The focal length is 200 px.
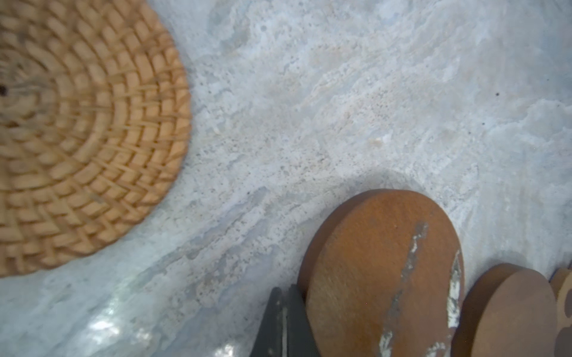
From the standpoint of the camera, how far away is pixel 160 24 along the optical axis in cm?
7.6

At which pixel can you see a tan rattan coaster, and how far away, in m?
(78,139), 0.069 m

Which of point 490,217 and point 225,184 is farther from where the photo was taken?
point 490,217

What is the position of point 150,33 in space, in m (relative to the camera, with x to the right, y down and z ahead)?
(-0.049, -0.052, 0.074)

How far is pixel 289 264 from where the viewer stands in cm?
10.0

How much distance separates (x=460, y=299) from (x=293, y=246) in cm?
11.5

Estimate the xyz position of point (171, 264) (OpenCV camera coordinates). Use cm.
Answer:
(-4.6, 3.2, 8.4)

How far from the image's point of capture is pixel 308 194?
0.335 feet

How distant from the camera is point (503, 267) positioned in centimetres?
15.0

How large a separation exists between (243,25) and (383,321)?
147mm

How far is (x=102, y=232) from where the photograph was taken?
73 millimetres

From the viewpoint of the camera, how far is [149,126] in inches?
2.97

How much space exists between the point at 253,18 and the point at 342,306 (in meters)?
0.13

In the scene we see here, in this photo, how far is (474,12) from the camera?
0.14 m

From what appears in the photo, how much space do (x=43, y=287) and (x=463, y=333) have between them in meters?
0.23

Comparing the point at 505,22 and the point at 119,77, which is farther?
the point at 505,22

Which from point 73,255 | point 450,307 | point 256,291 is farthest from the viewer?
point 450,307

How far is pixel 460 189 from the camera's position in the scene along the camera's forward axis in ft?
0.45
